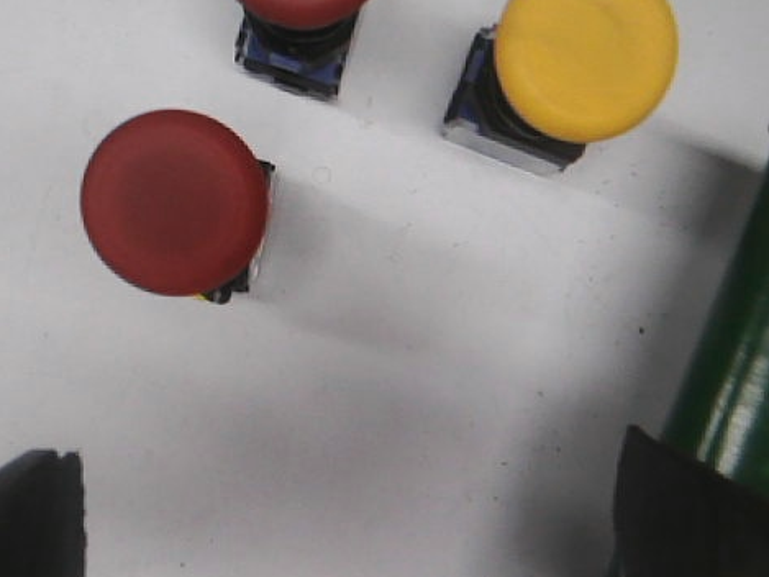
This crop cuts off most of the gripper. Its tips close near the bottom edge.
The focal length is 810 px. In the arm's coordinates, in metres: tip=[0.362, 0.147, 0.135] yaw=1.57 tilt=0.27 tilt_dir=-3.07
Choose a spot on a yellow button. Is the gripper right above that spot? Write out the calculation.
Yellow button: pixel (586, 56)
Where the gripper would land: (349, 390)
Offset right in the picture ~ 0.046 m
Offset up in the picture ~ 0.085 m
Picture right, in the arm's axes = (cos(yaw), sin(yaw)) = (cos(1.57), sin(1.57)) = (0.001, 1.000)
Picture up, in the arm's axes = (-sin(yaw), cos(yaw)) = (-1.000, 0.001)
Move = offset right * picture right + offset up * picture up = 0.046 * (0.001, 1.000) + 0.085 * (-1.000, 0.001) = (-0.085, 0.046) m
Target = tip + move = (0.362, 0.147) + (-0.085, 0.046) = (0.277, 0.193) m
Length of the move = sqrt((-0.085)**2 + 0.046**2) = 0.097 m
Lined up (within 0.02 m)? 0.097 >= 0.02, so no
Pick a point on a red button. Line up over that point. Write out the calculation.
Red button: pixel (174, 189)
Where the gripper would land: (349, 390)
Offset right in the picture ~ -0.038 m
Offset up in the picture ~ 0.054 m
Picture right, in the arm's axes = (cos(yaw), sin(yaw)) = (cos(1.57), sin(1.57)) = (0.001, 1.000)
Picture up, in the arm's axes = (-sin(yaw), cos(yaw)) = (-1.000, 0.001)
Move = offset right * picture right + offset up * picture up = -0.038 * (0.001, 1.000) + 0.054 * (-1.000, 0.001) = (-0.054, -0.038) m
Target = tip + move = (0.362, 0.147) + (-0.054, -0.038) = (0.308, 0.109) m
Length of the move = sqrt((-0.054)**2 + (-0.038)**2) = 0.066 m
Lined up already (within 0.02 m)? 0.066 >= 0.02, so no
